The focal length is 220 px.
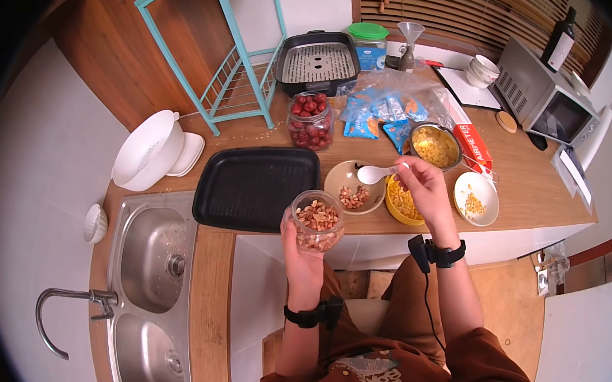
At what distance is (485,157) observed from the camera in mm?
465

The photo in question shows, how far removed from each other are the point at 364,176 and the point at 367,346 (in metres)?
0.43

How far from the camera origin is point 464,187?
0.47 metres

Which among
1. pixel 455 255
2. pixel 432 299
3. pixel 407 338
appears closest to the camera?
pixel 455 255

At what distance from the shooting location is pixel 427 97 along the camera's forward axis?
1.790 ft

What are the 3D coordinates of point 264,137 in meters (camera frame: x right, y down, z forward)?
(-0.122, -0.158, 0.634)

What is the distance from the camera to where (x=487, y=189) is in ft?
1.50

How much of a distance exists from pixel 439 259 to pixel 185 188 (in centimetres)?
65.3

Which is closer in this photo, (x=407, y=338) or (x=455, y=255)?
(x=455, y=255)

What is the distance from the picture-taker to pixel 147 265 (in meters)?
0.66

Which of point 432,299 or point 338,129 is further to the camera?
point 338,129

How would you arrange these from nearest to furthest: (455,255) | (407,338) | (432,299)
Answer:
1. (455,255)
2. (432,299)
3. (407,338)

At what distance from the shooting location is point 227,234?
51.8 cm

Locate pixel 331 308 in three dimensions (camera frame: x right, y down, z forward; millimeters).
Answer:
(45, 212, 364)

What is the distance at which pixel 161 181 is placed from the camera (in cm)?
63.2

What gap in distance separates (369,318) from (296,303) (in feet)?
1.39

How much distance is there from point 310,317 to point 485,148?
2.046 ft

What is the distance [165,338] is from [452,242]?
917mm

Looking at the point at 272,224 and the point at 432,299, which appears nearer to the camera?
the point at 432,299

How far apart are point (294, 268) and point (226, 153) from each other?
15.73 inches

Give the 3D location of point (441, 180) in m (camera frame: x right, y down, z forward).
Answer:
(0.212, -0.022, 0.308)

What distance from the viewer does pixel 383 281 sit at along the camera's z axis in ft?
3.55

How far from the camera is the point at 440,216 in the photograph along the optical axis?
29.7 cm
